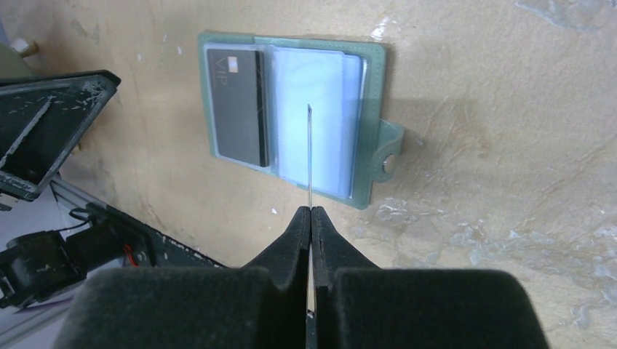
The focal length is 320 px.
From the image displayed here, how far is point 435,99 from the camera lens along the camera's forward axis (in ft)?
0.549

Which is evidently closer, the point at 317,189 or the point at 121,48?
the point at 317,189

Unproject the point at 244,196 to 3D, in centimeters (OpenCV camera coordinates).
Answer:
(-6.5, 1.6, 29.5)

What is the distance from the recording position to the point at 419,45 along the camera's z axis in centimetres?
16.3

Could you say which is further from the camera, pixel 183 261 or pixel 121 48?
pixel 183 261

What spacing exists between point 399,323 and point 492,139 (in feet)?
0.510

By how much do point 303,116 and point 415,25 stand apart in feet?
0.281

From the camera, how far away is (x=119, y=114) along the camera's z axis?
38.5 centimetres

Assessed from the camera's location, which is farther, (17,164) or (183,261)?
(183,261)

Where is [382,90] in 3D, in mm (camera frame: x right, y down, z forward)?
(38, -50, 178)

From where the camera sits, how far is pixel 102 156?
46.3 cm

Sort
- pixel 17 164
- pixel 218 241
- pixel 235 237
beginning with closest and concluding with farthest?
1. pixel 17 164
2. pixel 235 237
3. pixel 218 241

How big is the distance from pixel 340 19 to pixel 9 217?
2.553 feet

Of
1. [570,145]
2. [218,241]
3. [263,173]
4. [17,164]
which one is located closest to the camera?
[570,145]

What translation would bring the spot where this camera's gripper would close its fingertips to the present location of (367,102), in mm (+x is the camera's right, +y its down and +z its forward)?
(33, -60, 33)

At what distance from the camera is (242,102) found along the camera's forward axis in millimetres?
235

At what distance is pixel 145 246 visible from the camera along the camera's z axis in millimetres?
455

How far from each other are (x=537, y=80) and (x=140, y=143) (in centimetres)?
39.1

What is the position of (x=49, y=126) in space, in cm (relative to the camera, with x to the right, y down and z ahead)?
(-16.5, -3.3, 19.5)

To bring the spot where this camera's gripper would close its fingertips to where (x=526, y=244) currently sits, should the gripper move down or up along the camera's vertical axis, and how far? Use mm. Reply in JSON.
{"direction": "down", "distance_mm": 19}

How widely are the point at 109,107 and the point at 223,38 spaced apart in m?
0.247

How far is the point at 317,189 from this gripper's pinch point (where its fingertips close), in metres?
0.077

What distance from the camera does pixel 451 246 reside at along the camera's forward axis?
19.2 centimetres

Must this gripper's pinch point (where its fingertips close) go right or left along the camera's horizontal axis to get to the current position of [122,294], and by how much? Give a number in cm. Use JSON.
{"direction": "left", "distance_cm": 1.8}

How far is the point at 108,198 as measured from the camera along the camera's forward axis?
0.511 metres

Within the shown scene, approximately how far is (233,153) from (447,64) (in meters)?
0.171

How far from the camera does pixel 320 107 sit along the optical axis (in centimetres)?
20.0
